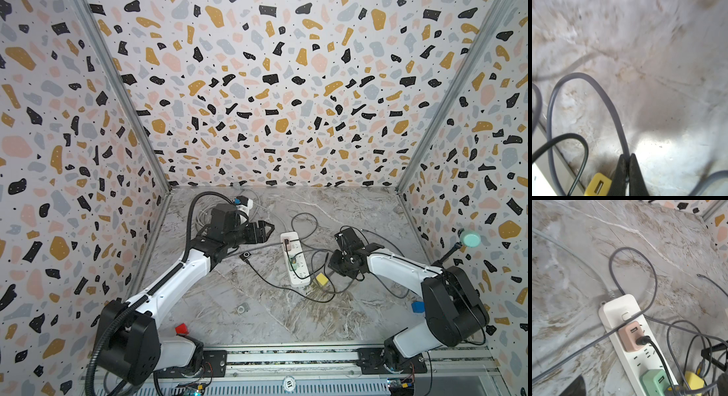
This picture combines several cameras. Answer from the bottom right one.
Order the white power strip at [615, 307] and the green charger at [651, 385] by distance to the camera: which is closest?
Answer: the green charger
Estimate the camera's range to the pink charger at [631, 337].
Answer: 24.8 centimetres
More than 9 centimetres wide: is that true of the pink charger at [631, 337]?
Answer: no
